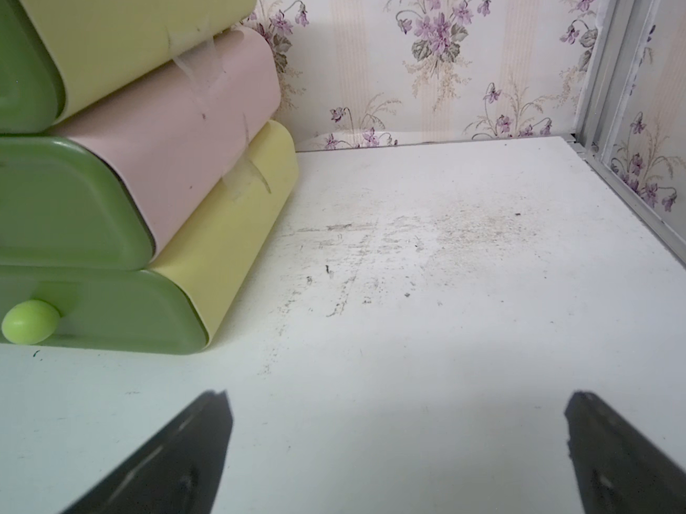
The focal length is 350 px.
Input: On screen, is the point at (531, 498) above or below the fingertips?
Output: Below.
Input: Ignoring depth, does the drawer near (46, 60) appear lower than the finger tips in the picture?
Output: No.
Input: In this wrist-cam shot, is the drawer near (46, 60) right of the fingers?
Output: No.
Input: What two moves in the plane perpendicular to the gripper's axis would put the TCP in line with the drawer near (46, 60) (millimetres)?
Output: Left: 131 mm, then up: 75 mm.
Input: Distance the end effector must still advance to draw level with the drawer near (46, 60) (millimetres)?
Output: 79 mm.
